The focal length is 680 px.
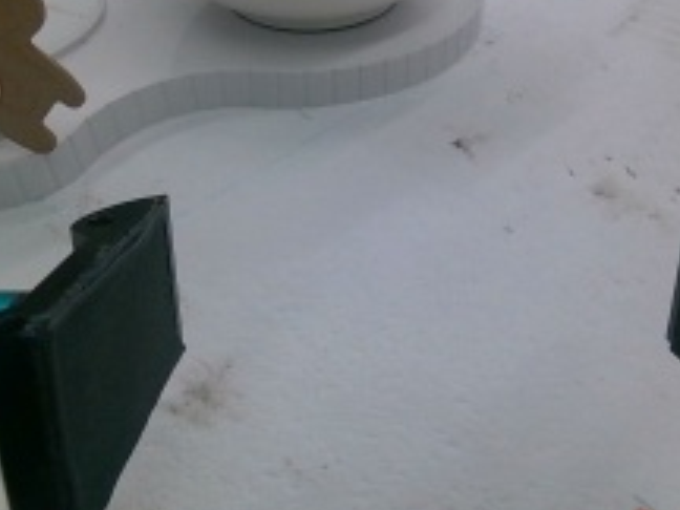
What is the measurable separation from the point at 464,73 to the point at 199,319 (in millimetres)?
156

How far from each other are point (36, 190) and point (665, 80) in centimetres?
24.4

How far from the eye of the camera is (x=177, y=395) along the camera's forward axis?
168 millimetres

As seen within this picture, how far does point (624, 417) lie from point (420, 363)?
5.1 cm

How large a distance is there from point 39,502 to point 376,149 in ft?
0.599

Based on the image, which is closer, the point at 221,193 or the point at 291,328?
the point at 291,328

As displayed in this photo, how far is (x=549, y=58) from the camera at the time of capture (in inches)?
11.31

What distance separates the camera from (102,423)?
80 mm

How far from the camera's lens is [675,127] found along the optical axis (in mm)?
250

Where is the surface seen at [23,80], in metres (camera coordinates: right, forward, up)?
(-0.089, 0.191, 0.049)

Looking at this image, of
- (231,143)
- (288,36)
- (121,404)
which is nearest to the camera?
(121,404)

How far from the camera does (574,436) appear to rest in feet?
0.526

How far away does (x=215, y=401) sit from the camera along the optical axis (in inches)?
6.55

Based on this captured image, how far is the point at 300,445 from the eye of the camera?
0.520 feet

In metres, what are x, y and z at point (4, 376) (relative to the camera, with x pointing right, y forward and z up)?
(-0.033, 0.069, -0.012)

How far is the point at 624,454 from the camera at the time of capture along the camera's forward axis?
15.7 cm

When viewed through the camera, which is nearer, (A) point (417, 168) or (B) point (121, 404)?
(B) point (121, 404)

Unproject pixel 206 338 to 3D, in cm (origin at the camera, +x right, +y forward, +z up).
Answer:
(-3.5, 18.0, -2.2)

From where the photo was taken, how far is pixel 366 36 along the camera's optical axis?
267 mm

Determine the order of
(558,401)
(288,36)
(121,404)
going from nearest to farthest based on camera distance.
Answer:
1. (121,404)
2. (558,401)
3. (288,36)

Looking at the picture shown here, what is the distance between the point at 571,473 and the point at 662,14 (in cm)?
25.9

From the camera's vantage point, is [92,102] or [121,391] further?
[92,102]

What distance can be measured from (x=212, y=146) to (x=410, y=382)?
116mm
